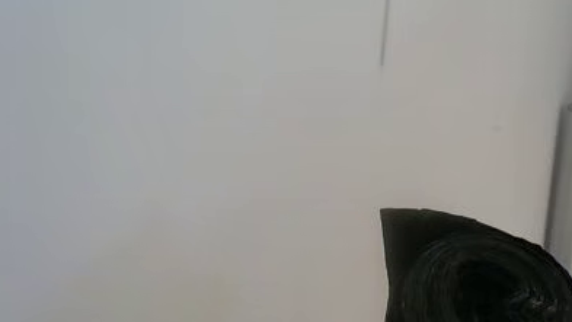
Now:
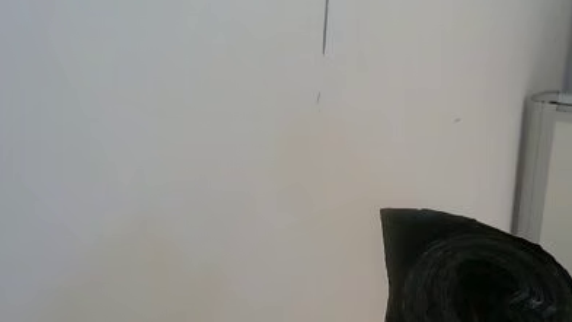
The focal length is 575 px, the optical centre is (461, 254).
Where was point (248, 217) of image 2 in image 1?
[313, 216]
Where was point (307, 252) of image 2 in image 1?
[362, 250]
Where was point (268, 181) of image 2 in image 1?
[331, 184]
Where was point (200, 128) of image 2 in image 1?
[277, 136]
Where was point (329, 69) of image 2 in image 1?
[386, 82]
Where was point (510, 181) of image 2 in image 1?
[545, 188]
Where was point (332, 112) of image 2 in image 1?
[387, 122]
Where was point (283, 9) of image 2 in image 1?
[348, 29]
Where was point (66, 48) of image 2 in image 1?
[178, 68]
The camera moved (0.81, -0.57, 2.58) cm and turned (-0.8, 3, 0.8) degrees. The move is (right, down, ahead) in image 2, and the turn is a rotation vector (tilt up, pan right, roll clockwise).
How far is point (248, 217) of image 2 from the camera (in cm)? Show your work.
Match in image 1: (313, 216)
Lens distortion: small
Without the rotation = (313, 216) rotated by (0.8, -3, -0.8) degrees = (280, 210)
Disparity in x = 280 − 248 = 32 px
Pixels from centre = 280 − 461 = -181 px
Depth = (focal length × move right − pixels from centre × move ahead) ÷ disparity = (575 × 0.81 − (-181) × 2.58) ÷ 32 = (465.75 − (-466.98)) ÷ 32 = 932.73 ÷ 32 = 29.1 cm
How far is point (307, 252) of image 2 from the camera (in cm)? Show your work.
Match in image 1: (362, 250)
Lens distortion: small
Without the rotation = (362, 250) rotated by (0.8, -3, -0.8) degrees = (331, 243)
Disparity in x = 331 − 307 = 24 px
Pixels from centre = 331 − 461 = -130 px
Depth = (focal length × move right − pixels from centre × move ahead) ÷ disparity = (575 × 0.81 − (-130) × 2.58) ÷ 24 = (465.75 − (-335.4)) ÷ 24 = 801.15 ÷ 24 = 33.4 cm
